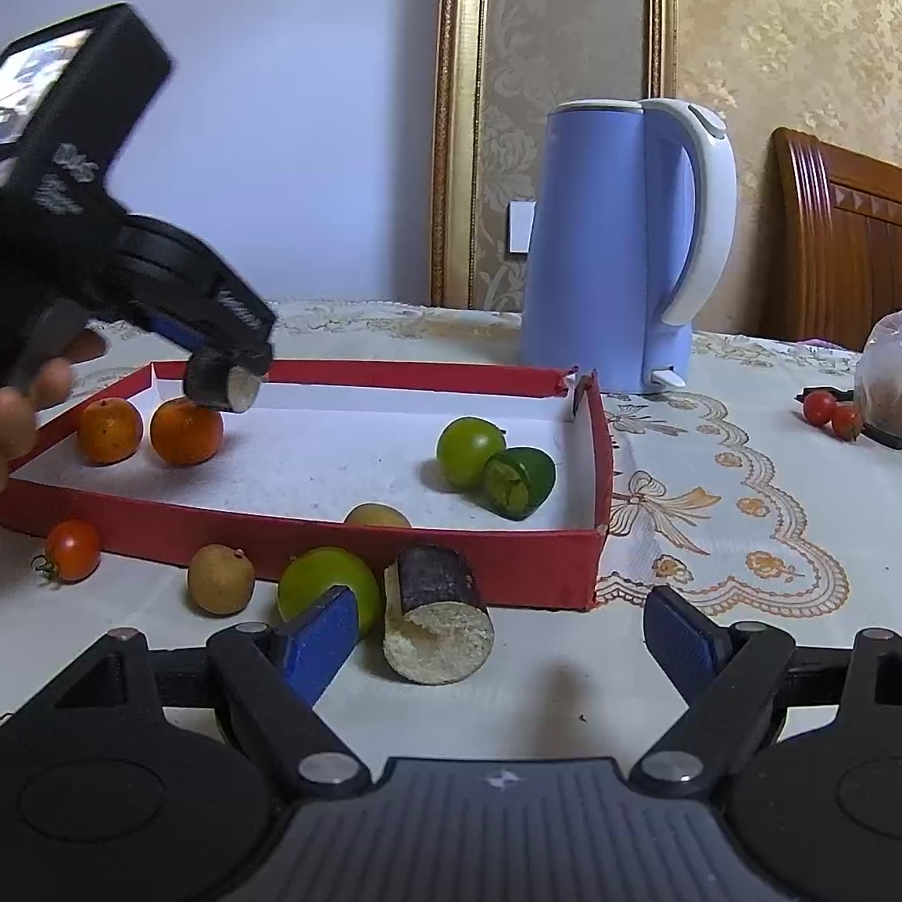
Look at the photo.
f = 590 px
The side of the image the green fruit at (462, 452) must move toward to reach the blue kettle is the right.
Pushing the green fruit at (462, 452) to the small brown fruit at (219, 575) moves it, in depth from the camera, closer
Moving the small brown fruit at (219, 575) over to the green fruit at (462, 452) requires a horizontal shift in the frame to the right.
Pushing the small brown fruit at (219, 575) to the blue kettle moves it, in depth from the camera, farther
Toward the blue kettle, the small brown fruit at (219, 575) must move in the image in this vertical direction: up.
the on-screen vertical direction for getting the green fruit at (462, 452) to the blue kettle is up
